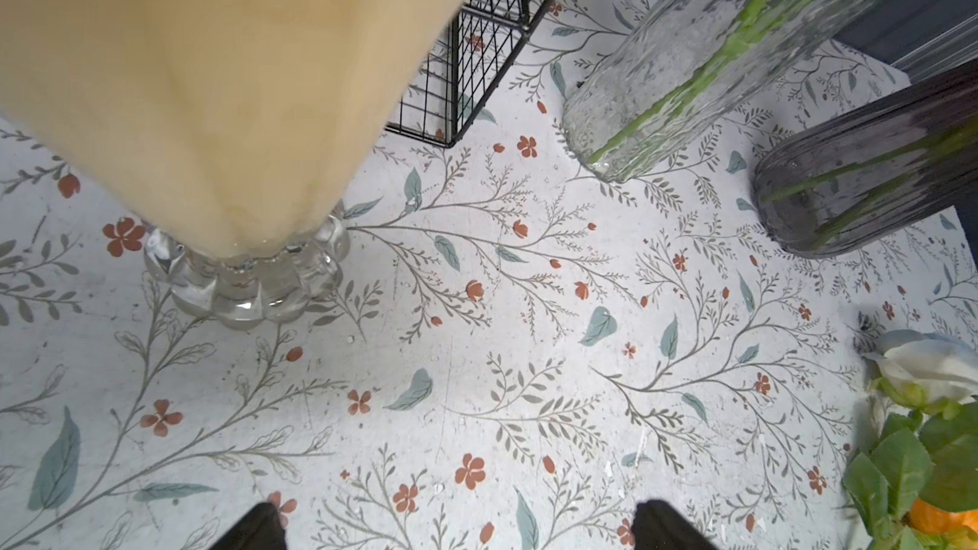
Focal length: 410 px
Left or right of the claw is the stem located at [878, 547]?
right
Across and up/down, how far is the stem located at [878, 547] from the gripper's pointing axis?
right by 29.4 cm, down by 18.8 cm
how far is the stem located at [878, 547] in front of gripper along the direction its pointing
around 11.4 cm
